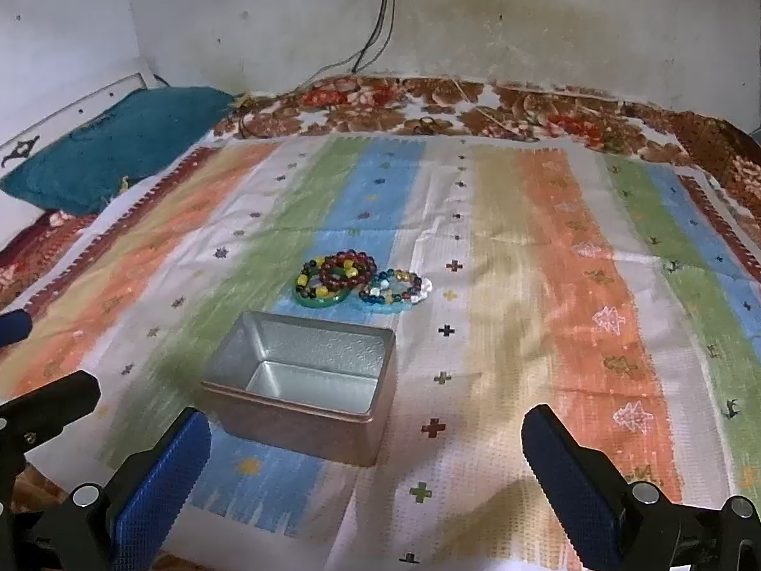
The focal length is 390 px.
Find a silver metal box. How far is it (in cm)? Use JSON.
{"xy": [311, 386], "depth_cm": 35.2}
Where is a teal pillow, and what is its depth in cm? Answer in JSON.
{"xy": [133, 140], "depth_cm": 78.3}
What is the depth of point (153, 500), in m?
0.073
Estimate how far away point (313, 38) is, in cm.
95.1
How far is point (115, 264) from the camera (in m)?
0.542
